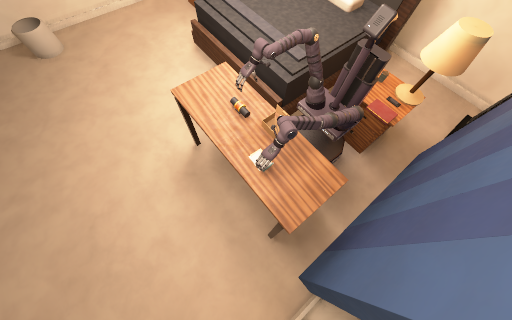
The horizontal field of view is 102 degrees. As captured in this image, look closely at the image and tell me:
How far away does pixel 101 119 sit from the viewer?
7.971ft

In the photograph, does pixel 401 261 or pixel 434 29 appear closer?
pixel 401 261

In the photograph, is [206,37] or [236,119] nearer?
[236,119]

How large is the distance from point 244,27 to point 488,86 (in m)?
3.063

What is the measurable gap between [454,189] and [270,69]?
172.2 centimetres

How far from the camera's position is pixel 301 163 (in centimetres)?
142.0

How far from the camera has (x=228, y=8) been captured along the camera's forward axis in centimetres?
243.1

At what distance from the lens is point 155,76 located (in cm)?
274.9

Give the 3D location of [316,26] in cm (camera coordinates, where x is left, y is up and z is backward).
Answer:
(-68.4, 151.0, -234.9)

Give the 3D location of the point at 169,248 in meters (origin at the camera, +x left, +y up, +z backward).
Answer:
(0.779, -0.798, -1.871)

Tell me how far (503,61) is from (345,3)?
1.898 meters

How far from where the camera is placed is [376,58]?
52.43 inches

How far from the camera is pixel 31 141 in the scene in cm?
227.3

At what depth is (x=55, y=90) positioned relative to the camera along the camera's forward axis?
2586 mm

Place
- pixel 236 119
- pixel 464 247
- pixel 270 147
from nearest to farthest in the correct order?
pixel 464 247, pixel 270 147, pixel 236 119

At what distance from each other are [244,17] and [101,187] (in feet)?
7.789

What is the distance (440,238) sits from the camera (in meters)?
0.746

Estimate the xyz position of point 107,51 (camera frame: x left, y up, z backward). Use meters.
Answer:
(2.085, 1.523, -2.915)

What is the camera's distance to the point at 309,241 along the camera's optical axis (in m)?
1.942

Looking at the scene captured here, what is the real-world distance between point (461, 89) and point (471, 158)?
2.424 m

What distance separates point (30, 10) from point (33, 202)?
8.803 feet

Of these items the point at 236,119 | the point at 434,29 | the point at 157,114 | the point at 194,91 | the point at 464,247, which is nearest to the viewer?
the point at 464,247

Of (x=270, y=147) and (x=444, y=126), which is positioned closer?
(x=270, y=147)
